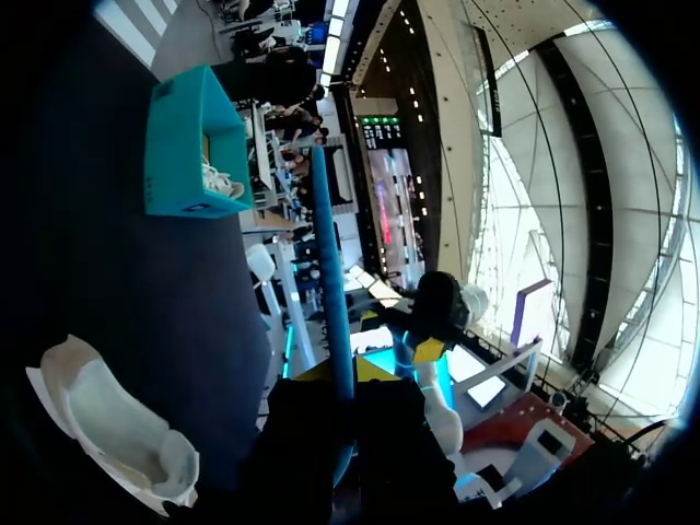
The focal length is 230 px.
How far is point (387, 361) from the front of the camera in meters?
1.47

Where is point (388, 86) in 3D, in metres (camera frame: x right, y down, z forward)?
(1.449, -6.360, 6.202)

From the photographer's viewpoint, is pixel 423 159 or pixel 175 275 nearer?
pixel 175 275

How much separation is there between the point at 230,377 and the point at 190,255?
1.129 ft

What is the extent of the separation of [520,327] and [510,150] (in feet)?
15.57

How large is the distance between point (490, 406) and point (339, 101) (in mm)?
8969

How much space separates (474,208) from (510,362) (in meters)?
4.58

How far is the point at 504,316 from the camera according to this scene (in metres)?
4.42

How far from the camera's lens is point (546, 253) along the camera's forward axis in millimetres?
3591

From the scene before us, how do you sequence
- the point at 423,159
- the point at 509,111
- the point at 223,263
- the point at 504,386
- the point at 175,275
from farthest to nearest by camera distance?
the point at 423,159 → the point at 509,111 → the point at 504,386 → the point at 223,263 → the point at 175,275

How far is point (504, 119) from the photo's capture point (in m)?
3.82

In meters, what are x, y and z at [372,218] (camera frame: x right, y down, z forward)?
(0.777, -1.559, 7.104)

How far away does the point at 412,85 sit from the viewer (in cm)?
514.0

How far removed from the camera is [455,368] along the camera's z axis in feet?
10.17

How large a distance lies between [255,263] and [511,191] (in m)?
5.67

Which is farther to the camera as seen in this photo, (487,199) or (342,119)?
(342,119)

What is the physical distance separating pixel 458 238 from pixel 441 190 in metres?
1.38

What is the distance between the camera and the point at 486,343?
4.45 meters

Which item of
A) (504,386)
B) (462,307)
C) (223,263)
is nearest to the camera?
(462,307)

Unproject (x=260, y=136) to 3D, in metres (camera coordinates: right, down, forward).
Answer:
(-0.865, -1.317, 1.925)

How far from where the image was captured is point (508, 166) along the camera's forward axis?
424.2 centimetres

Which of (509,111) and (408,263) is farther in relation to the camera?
(408,263)

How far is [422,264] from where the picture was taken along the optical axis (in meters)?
6.88
